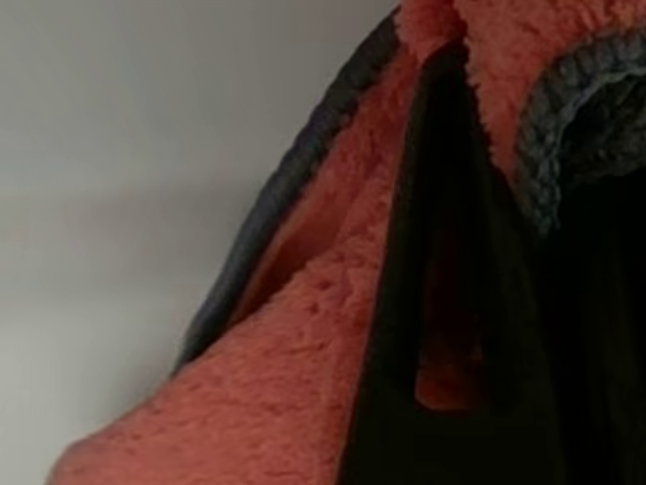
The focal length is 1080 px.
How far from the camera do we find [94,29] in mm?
124

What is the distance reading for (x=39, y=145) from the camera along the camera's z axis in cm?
12.7

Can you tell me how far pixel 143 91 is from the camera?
12.4cm

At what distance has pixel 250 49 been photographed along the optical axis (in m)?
0.121

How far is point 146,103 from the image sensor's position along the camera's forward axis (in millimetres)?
124
